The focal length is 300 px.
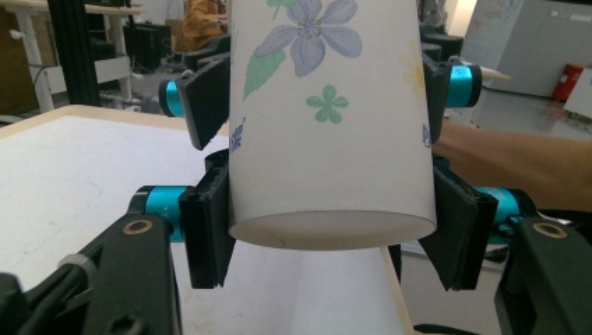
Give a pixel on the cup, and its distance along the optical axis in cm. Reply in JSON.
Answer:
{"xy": [328, 140], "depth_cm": 7.0}

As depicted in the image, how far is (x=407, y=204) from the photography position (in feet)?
0.235

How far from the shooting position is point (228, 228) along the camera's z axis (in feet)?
0.280

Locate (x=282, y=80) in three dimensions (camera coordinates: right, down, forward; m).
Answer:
(-0.003, -0.021, 0.075)

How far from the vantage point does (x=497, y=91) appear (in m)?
4.832

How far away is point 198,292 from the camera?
23.3 centimetres

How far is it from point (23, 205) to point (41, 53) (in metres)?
1.922

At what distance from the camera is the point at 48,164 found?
0.371 m

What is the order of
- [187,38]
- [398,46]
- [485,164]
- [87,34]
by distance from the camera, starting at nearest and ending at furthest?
[398,46] < [485,164] < [87,34] < [187,38]

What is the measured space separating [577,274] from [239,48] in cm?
9.2

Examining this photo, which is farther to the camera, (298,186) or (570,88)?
(570,88)

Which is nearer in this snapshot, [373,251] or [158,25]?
[373,251]

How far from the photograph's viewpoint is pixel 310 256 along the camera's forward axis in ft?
0.934

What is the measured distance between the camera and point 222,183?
0.269 feet

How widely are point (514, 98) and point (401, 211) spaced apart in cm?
611.8

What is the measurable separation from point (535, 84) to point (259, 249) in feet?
19.442

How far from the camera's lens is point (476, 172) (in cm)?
30.0

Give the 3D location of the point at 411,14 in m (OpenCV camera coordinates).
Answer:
(0.033, -0.043, 0.085)
